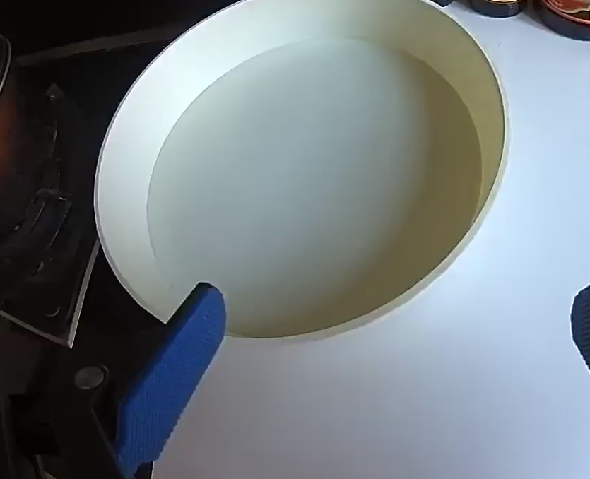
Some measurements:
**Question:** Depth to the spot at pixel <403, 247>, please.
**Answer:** Somewhere near 27.0 cm.

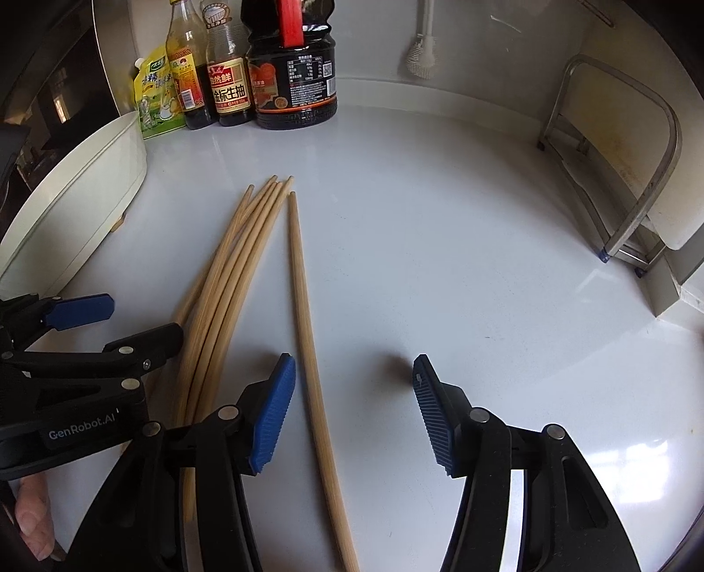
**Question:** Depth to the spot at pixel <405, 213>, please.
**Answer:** Somewhere near 18.2 cm.

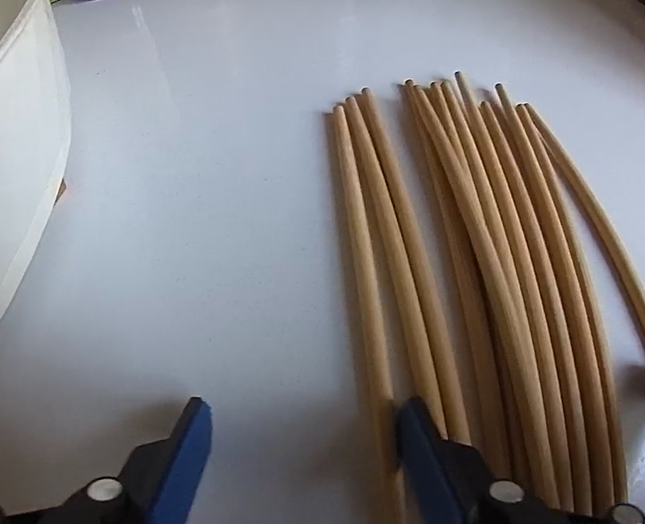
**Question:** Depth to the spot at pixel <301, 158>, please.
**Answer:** Somewhere near 17.1 cm.

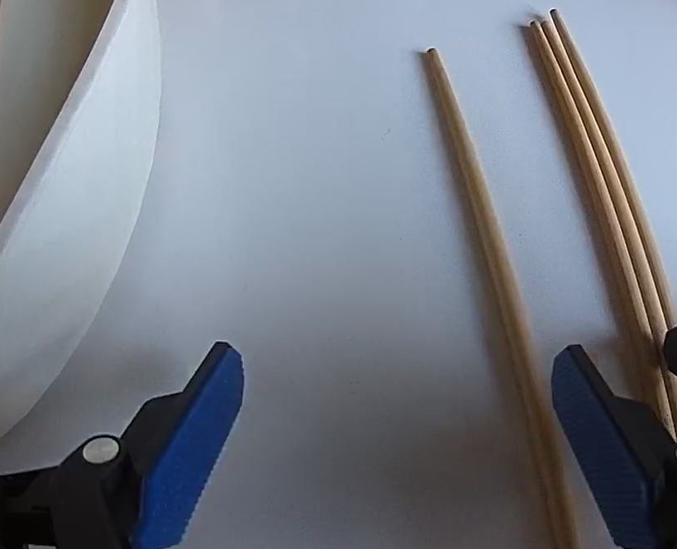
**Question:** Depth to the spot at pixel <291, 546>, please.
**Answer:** Somewhere near 14.1 cm.

